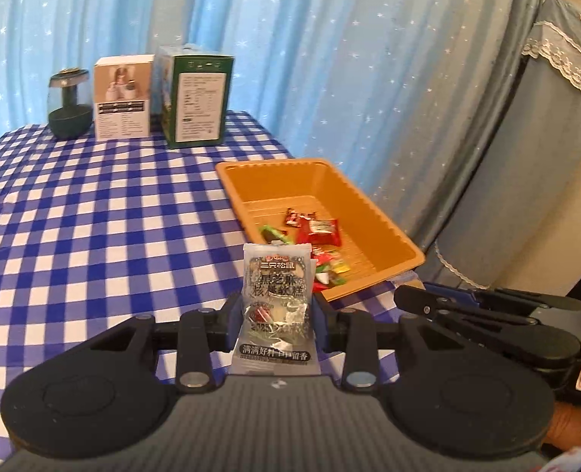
Question: Straight-line distance, the green box at (196, 98) to the dark green jar at (69, 106) (centimeters)? Reply in plain English.
Answer: Roughly 34.3 centimeters in a straight line.

Question: Depth estimate for the white box at (122, 98), please. Give it in centimeters. Reply in plain English.
Answer: Its depth is about 48.4 centimeters.

Question: How far away from the viewer does the grey sesame snack packet at (276, 292) sit (centimeters)? Reply in plain English.
Answer: Roughly 14.8 centimeters from the viewpoint.

Question: The dark green jar at (69, 106) is how far from the camera (centimeters)? Reply in plain English.
Answer: Depth: 47.0 centimeters.

Question: How far into the scene is the green box at (196, 98), counting from the camera (centimeters)? Reply in plain English.
Answer: Roughly 49.8 centimeters.

Question: Looking at this photo, what's the depth of the orange tray at (381, 220) (centimeters)? Reply in plain English.
Answer: It's about 40.8 centimeters away.

Question: is point (391, 66) further away than 200 centimeters from cam
Answer: no

